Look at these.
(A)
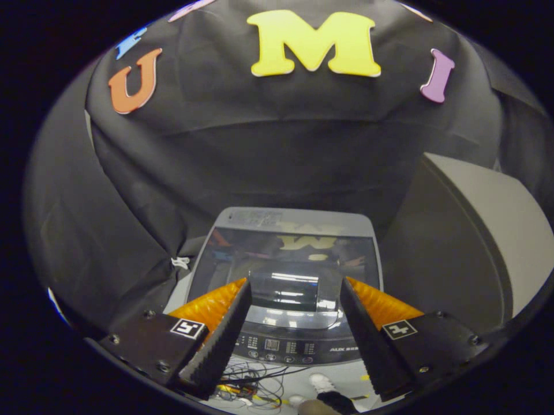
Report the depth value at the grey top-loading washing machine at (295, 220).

I'd estimate 0.381 m.

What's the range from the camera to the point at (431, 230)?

The camera is 0.208 m from the point at (431, 230).

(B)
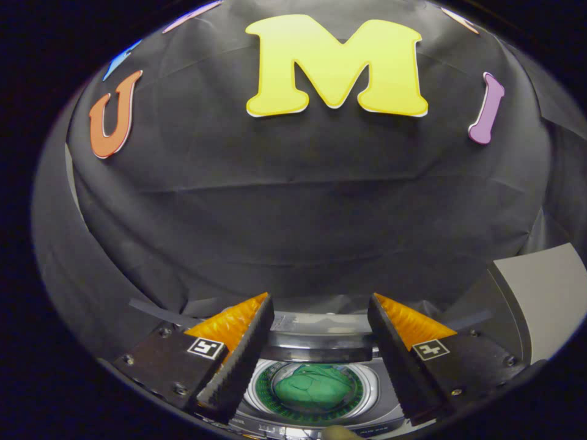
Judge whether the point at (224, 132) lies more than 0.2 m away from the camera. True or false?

true

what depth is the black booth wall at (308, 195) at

Estimated at 0.433 m.

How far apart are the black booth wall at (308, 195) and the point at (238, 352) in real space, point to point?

Estimated: 0.390 m.

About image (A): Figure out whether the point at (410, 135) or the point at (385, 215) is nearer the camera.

The closer one is the point at (410, 135).

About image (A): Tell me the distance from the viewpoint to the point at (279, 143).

I'd say 0.551 m.

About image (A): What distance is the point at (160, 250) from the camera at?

It's 0.927 m away.

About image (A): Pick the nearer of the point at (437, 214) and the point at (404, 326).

Looks like the point at (404, 326).

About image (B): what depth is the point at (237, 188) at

0.426 m, roughly.

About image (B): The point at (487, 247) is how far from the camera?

It's roughly 0.496 m from the lens.

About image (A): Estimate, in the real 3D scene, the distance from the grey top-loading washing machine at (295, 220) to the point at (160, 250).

They're about 0.964 m apart.

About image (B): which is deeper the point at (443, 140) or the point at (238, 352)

The farther one is the point at (443, 140).

